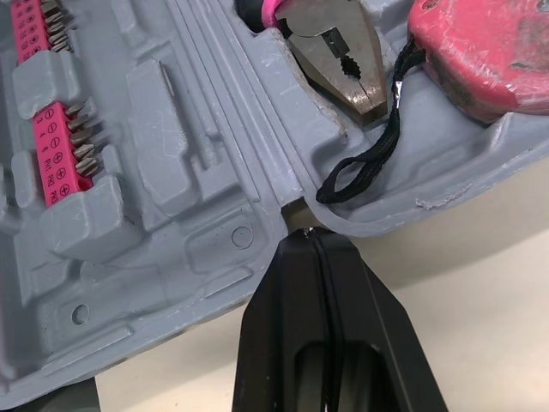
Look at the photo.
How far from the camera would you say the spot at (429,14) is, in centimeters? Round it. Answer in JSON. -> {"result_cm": 11}
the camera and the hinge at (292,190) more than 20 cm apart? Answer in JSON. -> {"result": false}
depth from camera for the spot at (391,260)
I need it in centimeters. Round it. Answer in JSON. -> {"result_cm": 10}
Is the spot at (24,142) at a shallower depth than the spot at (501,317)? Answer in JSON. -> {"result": false}
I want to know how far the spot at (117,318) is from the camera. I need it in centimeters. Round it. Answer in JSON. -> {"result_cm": 12}
